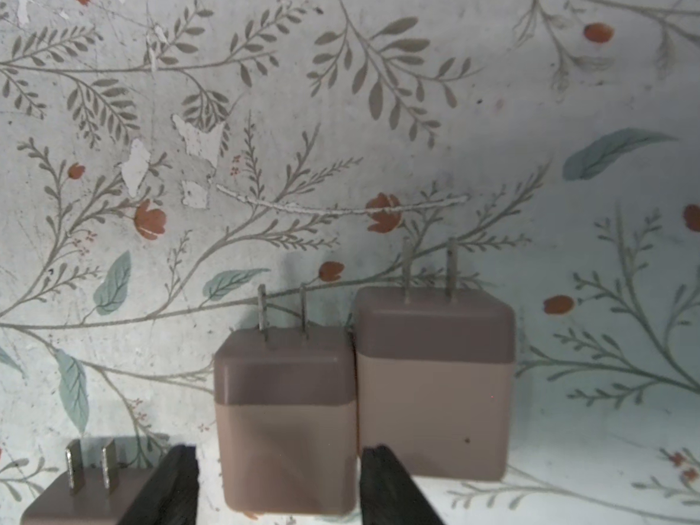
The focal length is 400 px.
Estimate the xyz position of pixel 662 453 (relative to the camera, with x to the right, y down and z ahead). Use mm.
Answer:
(96, 55, 146)

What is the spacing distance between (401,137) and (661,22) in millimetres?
81

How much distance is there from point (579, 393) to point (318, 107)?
12.0 cm

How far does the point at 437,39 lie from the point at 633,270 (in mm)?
91

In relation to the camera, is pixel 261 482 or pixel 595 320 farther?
pixel 595 320

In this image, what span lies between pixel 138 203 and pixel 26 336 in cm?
6.6

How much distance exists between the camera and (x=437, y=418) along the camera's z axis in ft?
0.376

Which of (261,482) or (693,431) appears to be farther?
(693,431)

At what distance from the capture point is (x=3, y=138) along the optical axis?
127 mm

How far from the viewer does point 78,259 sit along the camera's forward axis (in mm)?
132

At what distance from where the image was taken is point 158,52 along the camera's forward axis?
0.126 metres

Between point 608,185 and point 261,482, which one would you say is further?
point 608,185

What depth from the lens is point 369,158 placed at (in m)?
0.133

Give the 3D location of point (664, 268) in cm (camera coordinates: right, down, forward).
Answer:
(9.4, 0.1, 14.0)

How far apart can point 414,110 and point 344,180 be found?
31 millimetres

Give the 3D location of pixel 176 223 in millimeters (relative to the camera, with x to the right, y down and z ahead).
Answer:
(-62, -13, 133)

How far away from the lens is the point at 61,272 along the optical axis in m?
0.133

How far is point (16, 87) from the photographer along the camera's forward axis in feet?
0.410

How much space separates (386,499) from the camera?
0.286ft

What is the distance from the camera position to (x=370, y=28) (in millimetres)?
129

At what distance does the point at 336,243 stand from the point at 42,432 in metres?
0.131
